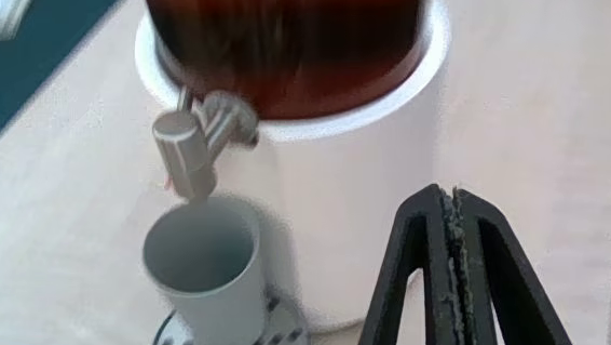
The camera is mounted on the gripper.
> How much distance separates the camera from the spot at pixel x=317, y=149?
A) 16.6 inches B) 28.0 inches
A) 16.6 inches
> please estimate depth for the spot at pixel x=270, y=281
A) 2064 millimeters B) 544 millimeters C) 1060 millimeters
B) 544 millimeters
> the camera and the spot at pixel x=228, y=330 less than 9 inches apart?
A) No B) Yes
A) No
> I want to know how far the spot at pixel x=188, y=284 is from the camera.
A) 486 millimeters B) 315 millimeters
A) 486 millimeters
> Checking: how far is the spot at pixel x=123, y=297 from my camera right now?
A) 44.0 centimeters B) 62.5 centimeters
B) 62.5 centimeters
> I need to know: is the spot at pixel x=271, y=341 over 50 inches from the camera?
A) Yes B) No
B) No
